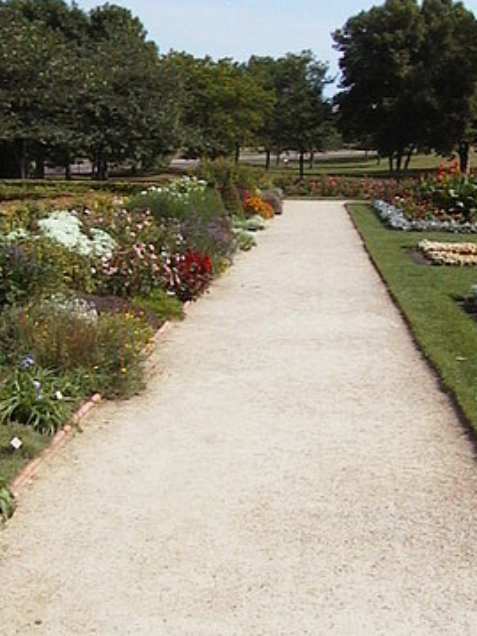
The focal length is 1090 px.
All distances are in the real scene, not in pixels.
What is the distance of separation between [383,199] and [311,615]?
90.9ft

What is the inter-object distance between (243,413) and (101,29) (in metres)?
40.1

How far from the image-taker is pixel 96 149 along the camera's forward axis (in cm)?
3299

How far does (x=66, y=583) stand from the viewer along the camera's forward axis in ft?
14.6

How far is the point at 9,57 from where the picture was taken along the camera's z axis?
790 inches

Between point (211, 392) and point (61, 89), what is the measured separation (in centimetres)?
1893

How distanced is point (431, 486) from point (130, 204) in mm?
9980

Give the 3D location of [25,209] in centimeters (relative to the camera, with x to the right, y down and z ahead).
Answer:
(-263, -134, 1332)

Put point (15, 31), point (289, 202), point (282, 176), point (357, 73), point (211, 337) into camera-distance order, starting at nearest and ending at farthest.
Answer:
point (211, 337) < point (15, 31) < point (289, 202) < point (282, 176) < point (357, 73)

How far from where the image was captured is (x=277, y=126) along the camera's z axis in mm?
58243

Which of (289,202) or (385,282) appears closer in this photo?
(385,282)

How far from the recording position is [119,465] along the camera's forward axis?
6.09 meters

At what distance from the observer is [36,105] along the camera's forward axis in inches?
1004

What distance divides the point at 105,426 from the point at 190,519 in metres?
1.77

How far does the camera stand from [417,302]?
12.2 m

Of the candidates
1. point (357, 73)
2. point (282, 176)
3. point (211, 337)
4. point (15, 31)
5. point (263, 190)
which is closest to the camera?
point (211, 337)

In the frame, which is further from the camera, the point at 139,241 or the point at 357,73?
the point at 357,73

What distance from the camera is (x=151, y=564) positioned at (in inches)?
185

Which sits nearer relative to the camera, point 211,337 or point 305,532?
point 305,532

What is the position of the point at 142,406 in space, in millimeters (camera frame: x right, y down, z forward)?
(-652, 602, 7405)

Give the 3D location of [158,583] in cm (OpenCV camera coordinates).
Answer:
(-33, 109, 449)

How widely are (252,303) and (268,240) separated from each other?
8.49 meters

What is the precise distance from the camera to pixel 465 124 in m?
47.9
